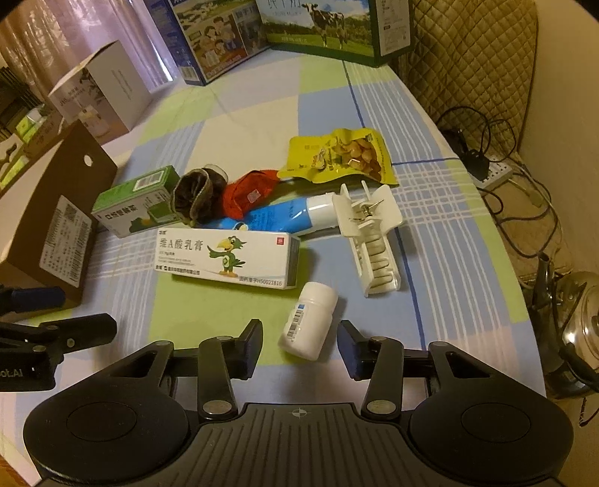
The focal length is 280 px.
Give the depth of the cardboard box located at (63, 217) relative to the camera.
About 243 mm

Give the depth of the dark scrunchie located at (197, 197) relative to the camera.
About 225 mm

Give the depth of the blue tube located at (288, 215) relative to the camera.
About 216 mm

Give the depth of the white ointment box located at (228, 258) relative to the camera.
About 197 mm

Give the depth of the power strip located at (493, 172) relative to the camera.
About 545 mm

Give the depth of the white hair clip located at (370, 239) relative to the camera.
About 175 mm

